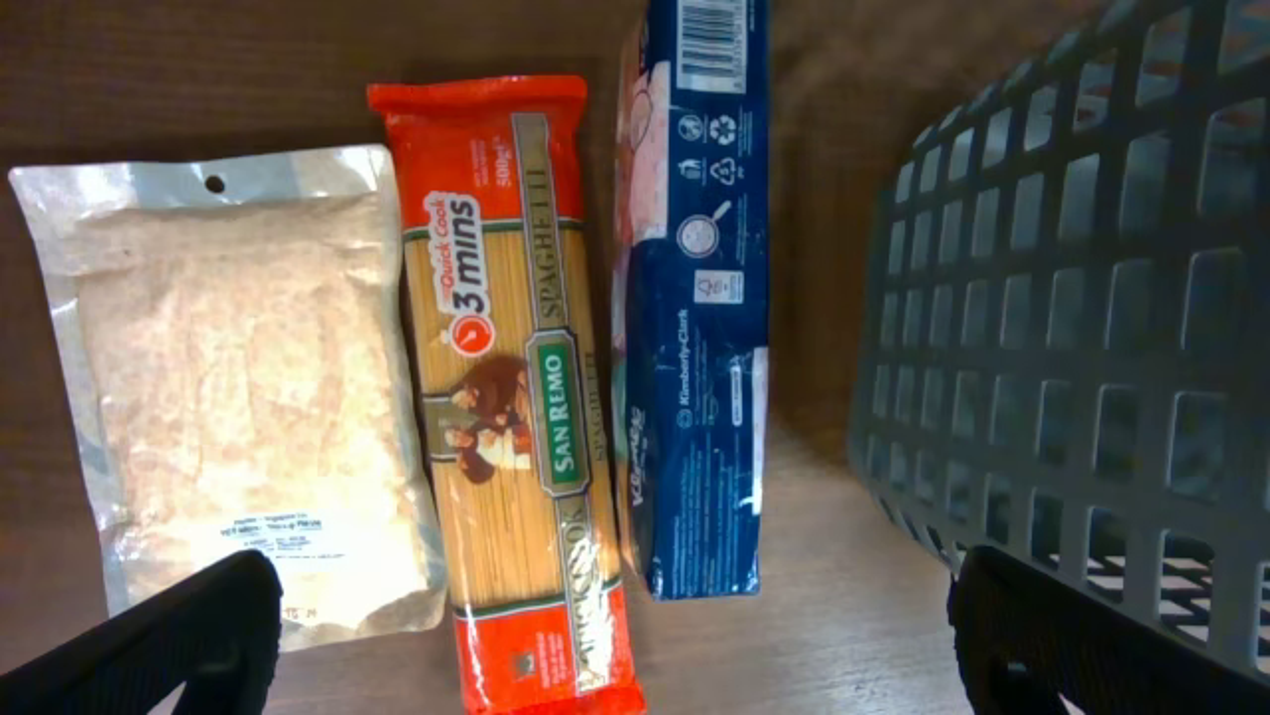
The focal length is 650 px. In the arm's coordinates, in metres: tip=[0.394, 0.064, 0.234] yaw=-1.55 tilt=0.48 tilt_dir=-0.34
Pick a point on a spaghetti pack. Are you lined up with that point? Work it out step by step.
Spaghetti pack: at (479, 132)
Spot straight below the gripper: (551, 423)
Offset right in the image ≈ -0.034 m
Offset up in the image ≈ 0.134 m
Image right, in the arm's axes = (cos(yaw), sin(yaw)) = (cos(-1.55), sin(-1.55)) = (0.021, -1.000)
Image up, in the arm's axes = (-sin(yaw), cos(yaw)) = (1.000, 0.021)
Move = offset right * image right + offset up * image up = -0.034 * (0.021, -1.000) + 0.134 * (1.000, 0.021) = (0.133, 0.037) m
Goal = tip + move = (0.394, 0.064) + (0.133, 0.037) = (0.527, 0.101) m
Length of the move = sqrt(0.133^2 + 0.037^2) = 0.138 m
Lined up (within 0.02 m)? 0.138 >= 0.02, so no
